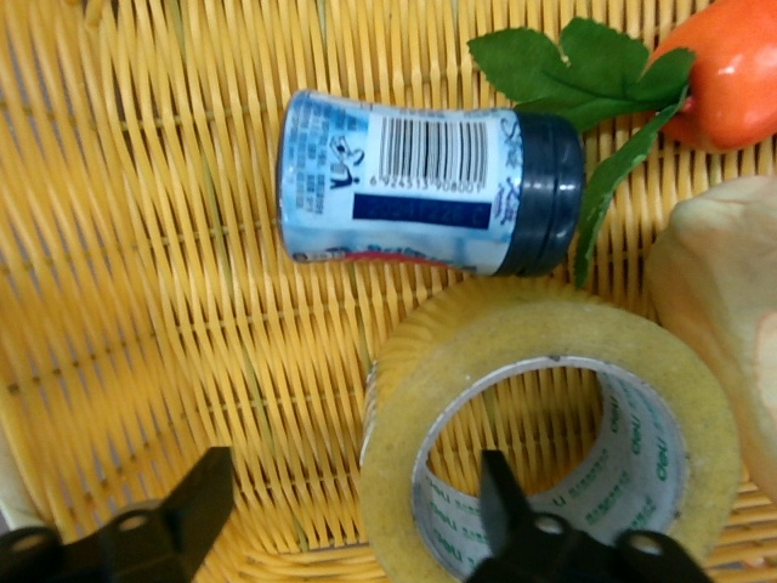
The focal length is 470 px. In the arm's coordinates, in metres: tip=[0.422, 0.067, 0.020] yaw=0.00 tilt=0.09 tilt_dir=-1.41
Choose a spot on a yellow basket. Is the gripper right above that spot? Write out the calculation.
Yellow basket: at (165, 334)
Where the gripper would land: (360, 464)
Offset right in the image ≈ -0.075 m
Offset up in the image ≈ 0.040 m
Image right, in the arm's axes = (cos(yaw), sin(yaw)) = (cos(0.00), sin(0.00)) = (1.000, 0.000)
Image up, in the arm's axes = (-sin(yaw), cos(yaw)) = (0.000, 1.000)
Move = offset right · image right + offset up · image up = -0.075 · (1.000, 0.000) + 0.040 · (0.000, 1.000) = (-0.075, 0.040) m
Goal = tip + move = (0.422, 0.067) + (-0.075, 0.040) = (0.347, 0.107) m
Length of the move = √((-0.075)² + 0.040²) = 0.085 m
Lined up (within 0.02 m)? 0.085 ≥ 0.02, so no
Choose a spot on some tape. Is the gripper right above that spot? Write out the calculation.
Tape: at (659, 470)
Where the gripper would land: (360, 464)
Offset right in the image ≈ 0.096 m
Offset up in the image ≈ 0.005 m
Image right, in the arm's axes = (cos(yaw), sin(yaw)) = (cos(0.00), sin(0.00)) = (1.000, 0.000)
Image up, in the arm's axes = (-sin(yaw), cos(yaw)) = (0.000, 1.000)
Move = offset right · image right + offset up · image up = 0.096 · (1.000, 0.000) + 0.005 · (0.000, 1.000) = (0.096, 0.005) m
Goal = tip + move = (0.422, 0.067) + (0.096, 0.005) = (0.518, 0.072) m
Length of the move = √(0.096² + 0.005²) = 0.096 m
Lined up (within 0.02 m)? 0.096 ≥ 0.02, so no
